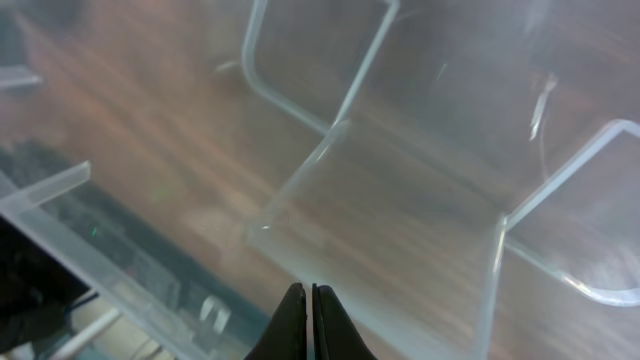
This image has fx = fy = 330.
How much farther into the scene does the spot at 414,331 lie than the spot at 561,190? ~5.8 cm
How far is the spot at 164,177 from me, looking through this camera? ~28.1 cm
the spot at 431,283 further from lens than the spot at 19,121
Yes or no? no
